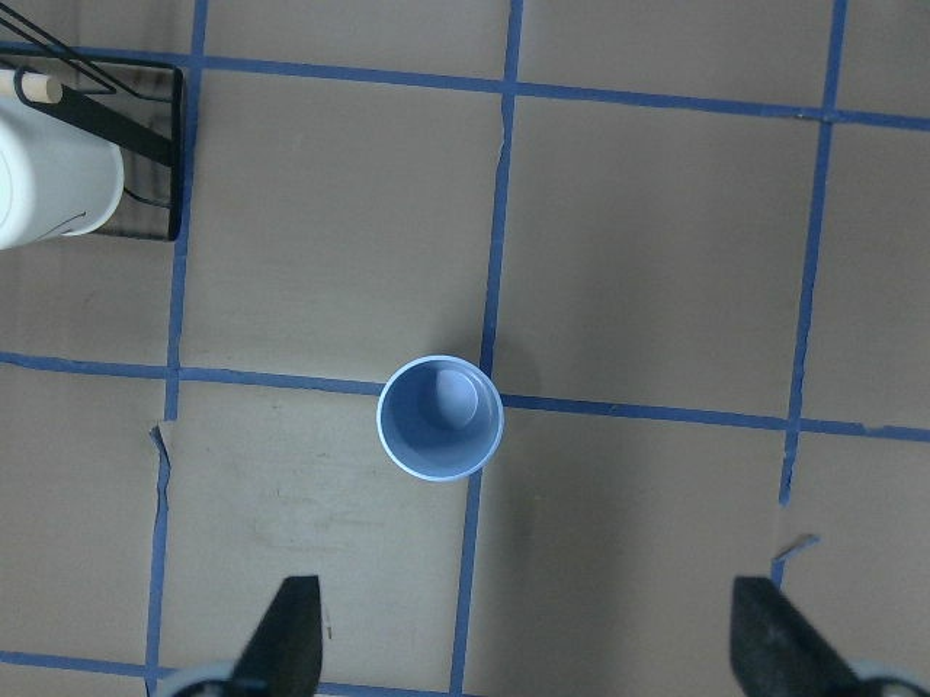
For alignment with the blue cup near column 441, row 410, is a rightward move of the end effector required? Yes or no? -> no
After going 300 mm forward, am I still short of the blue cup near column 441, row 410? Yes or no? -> yes
